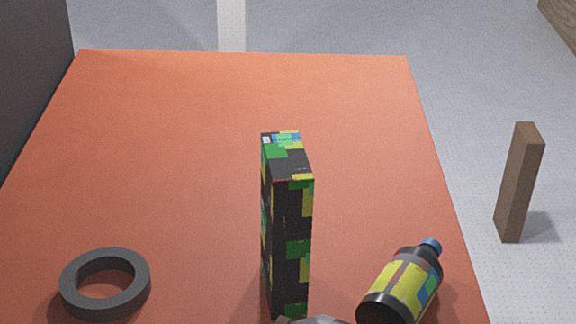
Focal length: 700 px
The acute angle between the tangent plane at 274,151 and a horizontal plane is 0 deg.
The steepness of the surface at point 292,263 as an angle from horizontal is 90 deg.
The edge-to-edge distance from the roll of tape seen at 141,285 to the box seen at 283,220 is 5.6 inches.
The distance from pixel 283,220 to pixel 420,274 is 7.5 inches.
